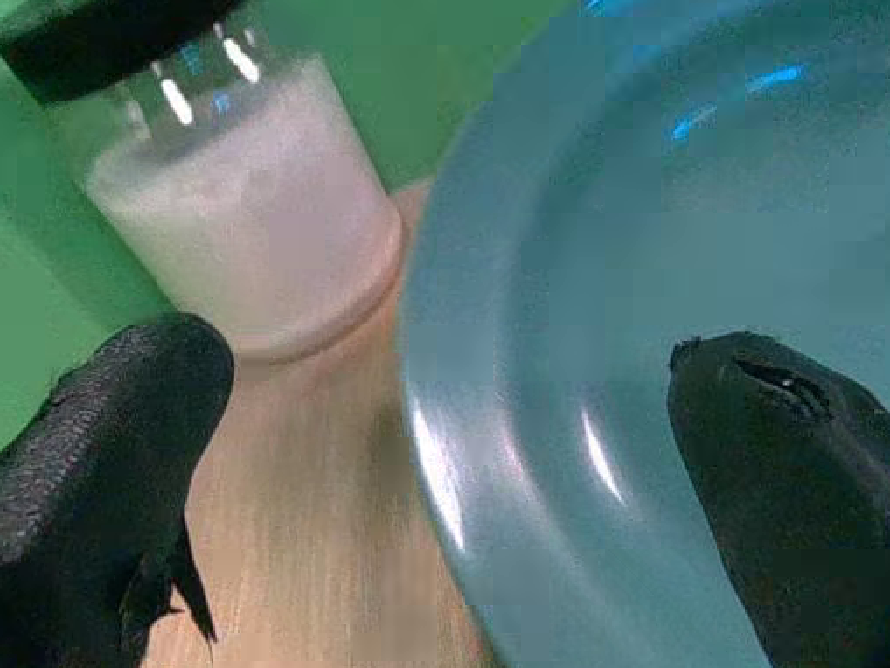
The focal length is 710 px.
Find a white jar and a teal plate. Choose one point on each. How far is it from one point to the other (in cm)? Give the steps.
White jar: pixel (219, 153), depth: about 24.5 cm
Teal plate: pixel (705, 158), depth: about 16.6 cm
Difference across the image: about 13.4 cm
Depth difference = 24.5 - 16.6 = 7.9 cm
Distance = sqrt(difference across the image^2 + depth difference^2) = sqrt(13.4^2 + 7.9^2) = 15.6 cm
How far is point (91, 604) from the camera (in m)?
0.064
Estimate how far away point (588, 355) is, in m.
0.159
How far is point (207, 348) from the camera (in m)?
0.095
